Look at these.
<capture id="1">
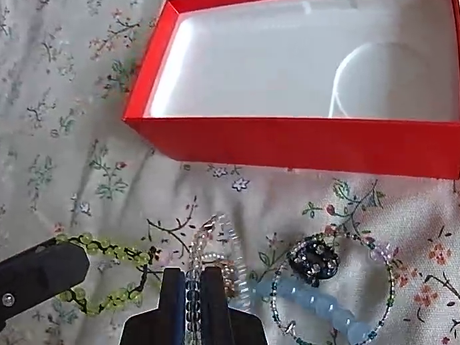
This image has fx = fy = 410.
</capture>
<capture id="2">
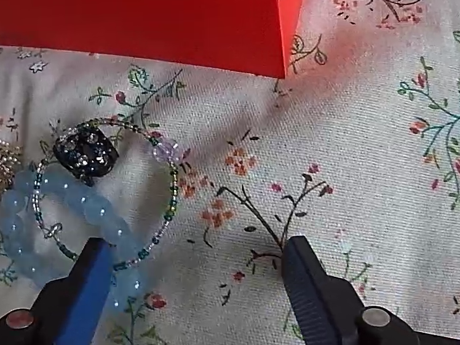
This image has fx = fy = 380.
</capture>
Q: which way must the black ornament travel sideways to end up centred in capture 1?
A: left
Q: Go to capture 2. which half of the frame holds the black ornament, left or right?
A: left
